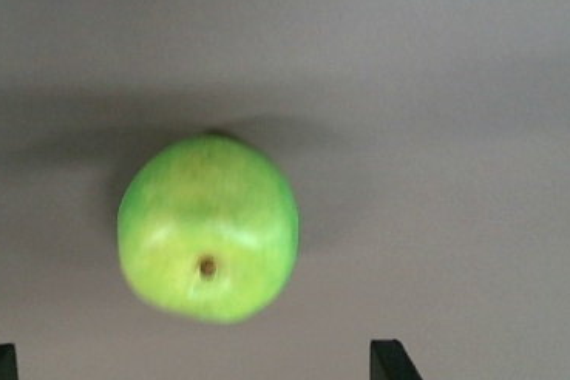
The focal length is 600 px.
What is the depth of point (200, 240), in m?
0.238
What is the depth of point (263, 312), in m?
0.337
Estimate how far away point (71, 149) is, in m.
0.290
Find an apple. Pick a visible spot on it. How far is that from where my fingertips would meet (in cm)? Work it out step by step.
Where the fingertips would meet: at (194, 352), depth ≈ 16.4 cm
Apple: at (207, 217), depth ≈ 23.8 cm
Forward = object depth − fingertip depth = 23.8 − 16.4 = 7.4 cm
Right of the fingertips ≈ 0.0 cm
Down from the fingertips ≈ -2.7 cm
Distance = √(forward² + right² + down²) = √(7.4² + 0.0² + (-2.7)²) = 7.9 cm
